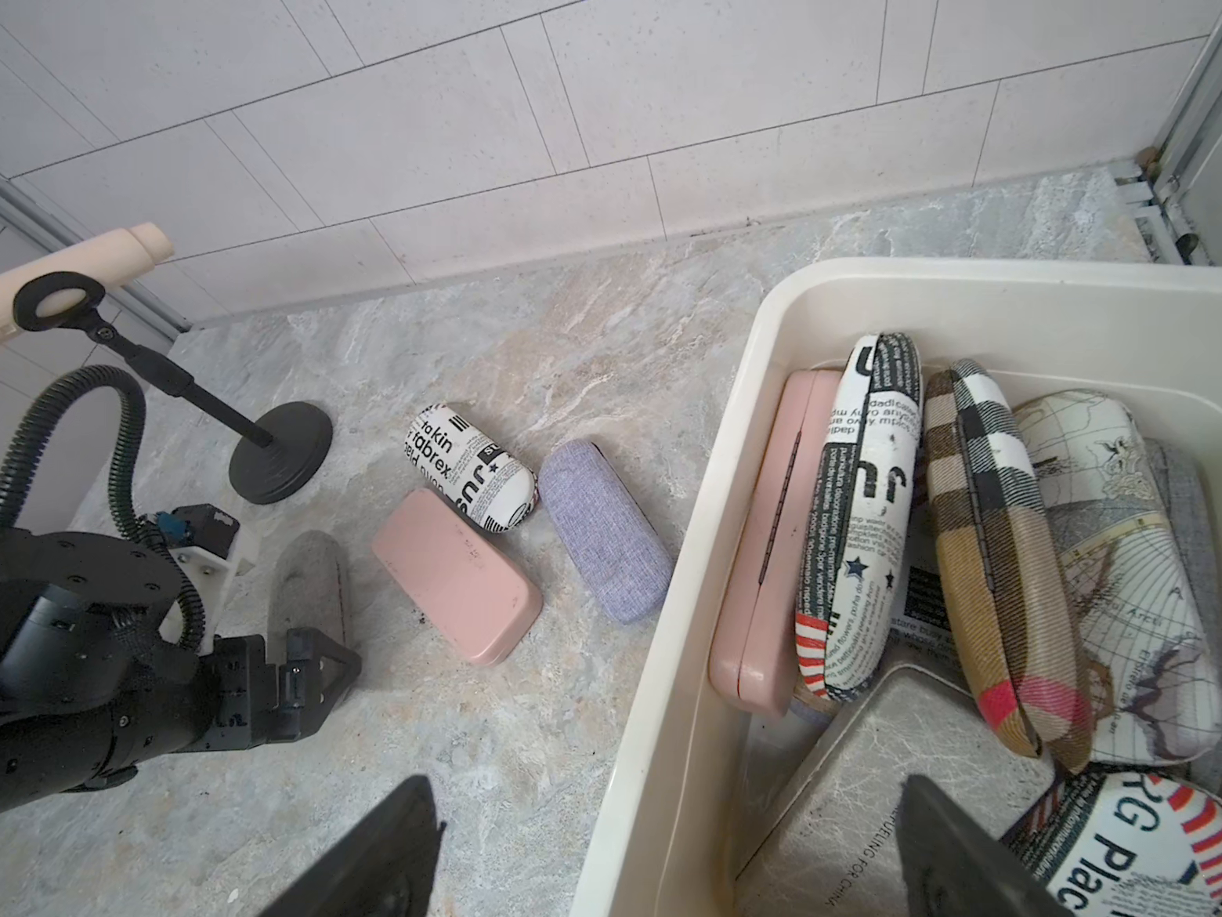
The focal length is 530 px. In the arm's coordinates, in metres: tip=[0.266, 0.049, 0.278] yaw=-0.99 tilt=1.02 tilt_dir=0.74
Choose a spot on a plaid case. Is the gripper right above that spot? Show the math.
Plaid case: pixel (997, 555)
Spot straight below the gripper: (759, 823)
Offset right in the picture ~ 0.102 m
Offset up in the picture ~ 0.078 m
Picture right, in the arm's axes = (cos(yaw), sin(yaw)) = (cos(-0.99), sin(-0.99)) = (0.549, -0.836)
Picture up, in the arm's axes = (-sin(yaw), cos(yaw)) = (0.836, 0.549)
Move = offset right * picture right + offset up * picture up = 0.102 * (0.549, -0.836) + 0.078 * (0.836, 0.549) = (0.121, -0.042) m
New position = tip + move = (0.266, 0.049) + (0.121, -0.042) = (0.387, 0.007) m
Length of the move = sqrt(0.121**2 + (-0.042)**2) = 0.128 m
Lined up (within 0.02 m)? 0.128 >= 0.02, so no
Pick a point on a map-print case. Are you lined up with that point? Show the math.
Map-print case: pixel (1125, 570)
Spot straight below the gripper: (759, 823)
Offset right in the picture ~ 0.156 m
Offset up in the picture ~ 0.081 m
Picture right, in the arm's axes = (cos(yaw), sin(yaw)) = (cos(-0.99), sin(-0.99)) = (0.549, -0.836)
Picture up, in the arm's axes = (-sin(yaw), cos(yaw)) = (0.836, 0.549)
Move = offset right * picture right + offset up * picture up = 0.156 * (0.549, -0.836) + 0.081 * (0.836, 0.549) = (0.153, -0.086) m
New position = tip + move = (0.266, 0.049) + (0.153, -0.086) = (0.419, -0.037) m
Length of the move = sqrt(0.153**2 + (-0.086)**2) = 0.176 m
Lined up (within 0.02 m)? 0.176 >= 0.02, so no
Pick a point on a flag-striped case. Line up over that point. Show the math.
Flag-striped case: pixel (865, 522)
Spot straight below the gripper: (759, 823)
Offset right in the picture ~ 0.059 m
Offset up in the picture ~ 0.096 m
Picture right, in the arm's axes = (cos(yaw), sin(yaw)) = (cos(-0.99), sin(-0.99)) = (0.549, -0.836)
Picture up, in the arm's axes = (-sin(yaw), cos(yaw)) = (0.836, 0.549)
Move = offset right * picture right + offset up * picture up = 0.059 * (0.549, -0.836) + 0.096 * (0.836, 0.549) = (0.113, 0.003) m
New position = tip + move = (0.266, 0.049) + (0.113, 0.003) = (0.379, 0.052) m
Length of the move = sqrt(0.113**2 + 0.003**2) = 0.113 m
Already lined up (within 0.02 m)? 0.113 >= 0.02, so no
